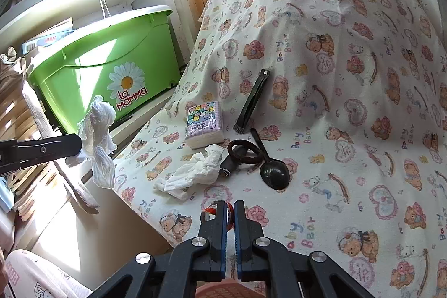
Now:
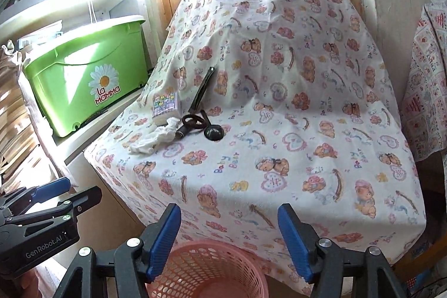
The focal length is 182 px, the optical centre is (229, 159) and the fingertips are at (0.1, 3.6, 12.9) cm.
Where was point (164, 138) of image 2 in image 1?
[203, 179]
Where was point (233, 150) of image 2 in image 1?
[307, 211]
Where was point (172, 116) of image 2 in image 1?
[213, 140]
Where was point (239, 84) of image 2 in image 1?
[304, 98]
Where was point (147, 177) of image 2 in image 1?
[180, 242]
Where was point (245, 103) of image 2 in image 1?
[312, 125]
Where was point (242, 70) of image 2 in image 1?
[309, 78]
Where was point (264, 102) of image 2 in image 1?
[338, 125]
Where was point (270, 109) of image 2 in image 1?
[349, 140]
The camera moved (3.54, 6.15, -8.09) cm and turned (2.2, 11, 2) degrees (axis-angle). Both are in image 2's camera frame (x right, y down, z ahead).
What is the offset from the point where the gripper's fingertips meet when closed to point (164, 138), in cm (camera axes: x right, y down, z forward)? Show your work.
Match in image 1: (203, 179)
Lens distortion: small
Without the rotation = (203, 179) rotated by (-2.2, -11, -2) degrees = (167, 189)
Parallax in y = 189 - 138 = 51 px
Pixels from centre = 189 - 159 = 30 px
Depth = (focal length × move down - pixels from centre × move ahead) / parallax = (182 × 6.15 - 30 × (-8.09)) / 51 = (1119.3 - (-242.7)) / 51 = 1362 / 51 = 26.7 cm
Right of the camera ≈ -10.1 cm
Down from the camera ≈ -3.2 cm
From the fingertips = (right, down, depth) - fingertips = (-10.1, -3.2, 26.7) - (0.1, 3.6, 12.9) = (-10.2, -6.8, 13.8) cm
Between the fingers? no
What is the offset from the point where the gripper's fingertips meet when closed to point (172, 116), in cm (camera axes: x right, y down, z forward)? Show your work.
Match in image 1: (213, 140)
Lens distortion: too large to triangulate
Depth ≈ 31.9 cm
Right of the camera ≈ -10.6 cm
Down from the camera ≈ -8.0 cm
From the fingertips = (right, down, depth) - fingertips = (-10.6, -8.0, 31.9) - (0.1, 3.6, 12.9) = (-10.7, -11.6, 19.0) cm
Between the fingers? no
